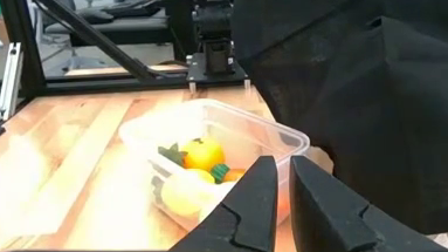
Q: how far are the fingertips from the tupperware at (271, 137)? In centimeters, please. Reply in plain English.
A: About 26.5cm straight-line.
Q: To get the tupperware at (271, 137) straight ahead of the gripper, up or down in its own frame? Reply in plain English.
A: Move the gripper down.
